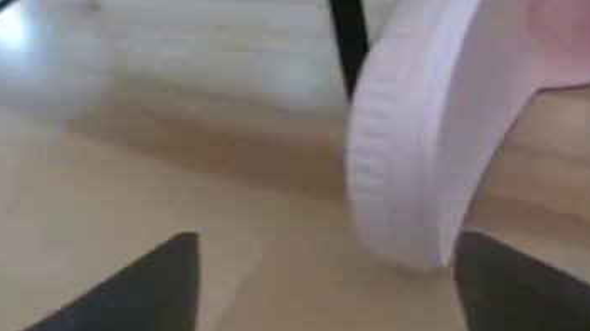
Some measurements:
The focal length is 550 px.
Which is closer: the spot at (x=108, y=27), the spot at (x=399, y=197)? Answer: The spot at (x=399, y=197).
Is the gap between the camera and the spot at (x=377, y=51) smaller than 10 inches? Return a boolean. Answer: True
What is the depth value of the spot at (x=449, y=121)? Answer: ~5.7 inches.
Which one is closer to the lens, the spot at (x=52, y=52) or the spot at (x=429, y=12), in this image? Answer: The spot at (x=429, y=12).
